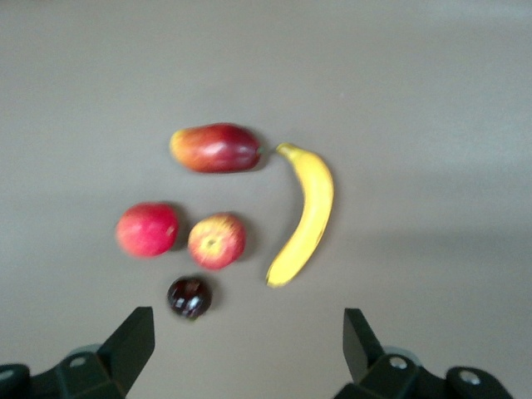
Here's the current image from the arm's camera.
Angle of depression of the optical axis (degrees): 79°
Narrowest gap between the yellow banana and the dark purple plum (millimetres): 80 mm
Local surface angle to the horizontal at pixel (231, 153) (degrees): 21°
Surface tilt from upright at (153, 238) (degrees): 55°
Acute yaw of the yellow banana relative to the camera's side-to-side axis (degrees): 86°
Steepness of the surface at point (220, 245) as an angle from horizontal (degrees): 10°
